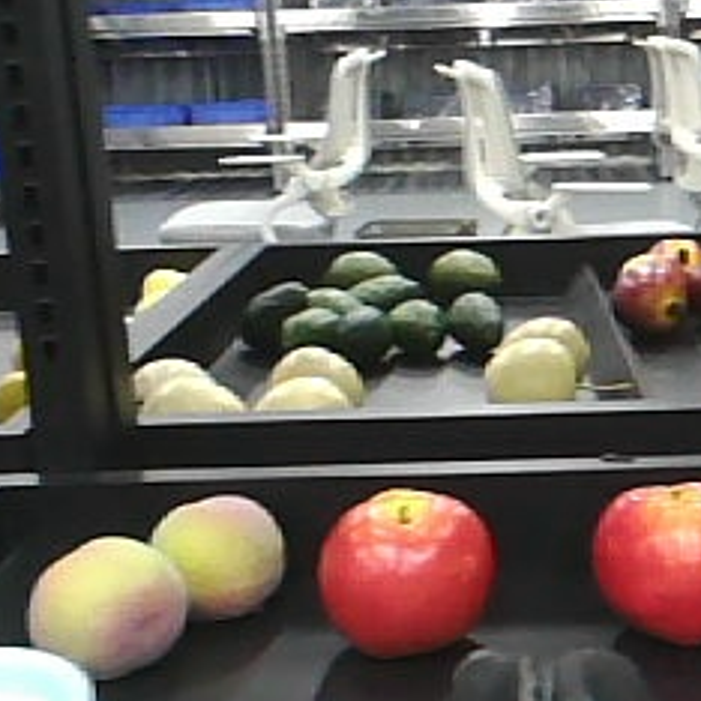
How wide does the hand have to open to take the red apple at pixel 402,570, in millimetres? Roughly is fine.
Approximately 96 mm
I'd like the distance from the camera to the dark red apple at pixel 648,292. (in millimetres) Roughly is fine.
Approximately 1483 mm
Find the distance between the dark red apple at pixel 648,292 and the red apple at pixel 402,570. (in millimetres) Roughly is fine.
Approximately 738 mm
